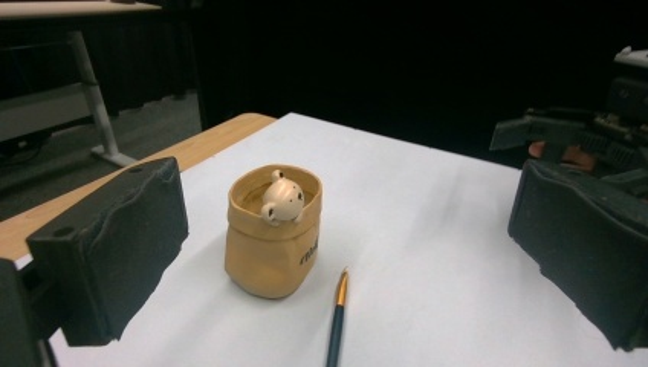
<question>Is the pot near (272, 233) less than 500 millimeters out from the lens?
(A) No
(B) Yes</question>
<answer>B</answer>
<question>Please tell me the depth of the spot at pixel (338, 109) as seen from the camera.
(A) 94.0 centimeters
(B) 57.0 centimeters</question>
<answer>A</answer>
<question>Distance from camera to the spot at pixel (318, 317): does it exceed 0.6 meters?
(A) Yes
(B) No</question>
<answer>B</answer>
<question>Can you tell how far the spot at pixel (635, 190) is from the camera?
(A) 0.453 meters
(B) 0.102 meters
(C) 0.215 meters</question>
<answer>C</answer>
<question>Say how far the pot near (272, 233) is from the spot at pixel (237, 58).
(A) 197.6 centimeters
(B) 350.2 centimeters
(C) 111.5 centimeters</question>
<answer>C</answer>
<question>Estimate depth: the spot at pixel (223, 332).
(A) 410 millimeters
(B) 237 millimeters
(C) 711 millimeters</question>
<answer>B</answer>
